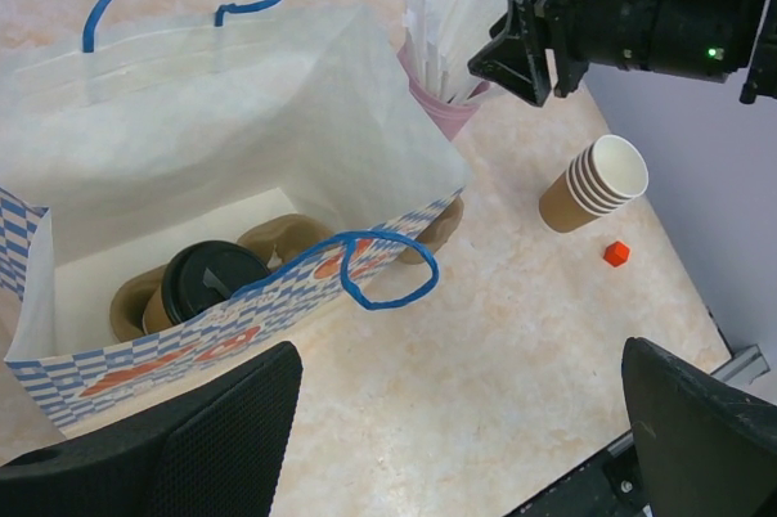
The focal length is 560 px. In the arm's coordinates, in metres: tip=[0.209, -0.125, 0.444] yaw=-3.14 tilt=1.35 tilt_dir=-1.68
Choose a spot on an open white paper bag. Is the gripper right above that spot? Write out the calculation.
Open white paper bag: pixel (228, 139)
Going straight down, the gripper lands at: (244, 492)
Offset right in the image ≈ -0.075 m
Offset up in the image ≈ 0.248 m
Image right, in the arm's axes = (cos(yaw), sin(yaw)) = (cos(-3.14), sin(-3.14)) = (-1.000, -0.002)
Image up, in the arm's axes = (-sin(yaw), cos(yaw)) = (0.002, -1.000)
Move = offset right * image right + offset up * image up = -0.075 * (-1.000, -0.002) + 0.248 * (0.002, -1.000) = (0.075, -0.248) m
New position = tip + move = (0.209, -0.125) + (0.075, -0.248) = (0.284, -0.373) m
Distance to move = sqrt(0.075^2 + (-0.248)^2) = 0.259 m
Lined up (within 0.02 m)? 0.259 >= 0.02, so no
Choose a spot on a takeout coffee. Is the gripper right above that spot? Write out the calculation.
Takeout coffee: pixel (206, 281)
Going straight down, the gripper lands at: (244, 492)
Offset right in the image ≈ -0.067 m
Offset up in the image ≈ 0.134 m
Image right, in the arm's axes = (cos(yaw), sin(yaw)) = (cos(-3.14), sin(-3.14)) = (-1.000, -0.002)
Image up, in the arm's axes = (-sin(yaw), cos(yaw)) = (0.002, -1.000)
Move = offset right * image right + offset up * image up = -0.067 * (-1.000, -0.002) + 0.134 * (0.002, -1.000) = (0.067, -0.134) m
New position = tip + move = (0.209, -0.125) + (0.067, -0.134) = (0.276, -0.259) m
Distance to move = sqrt(0.067^2 + (-0.134)^2) = 0.150 m
Lined up (within 0.02 m)? 0.150 >= 0.02, so no
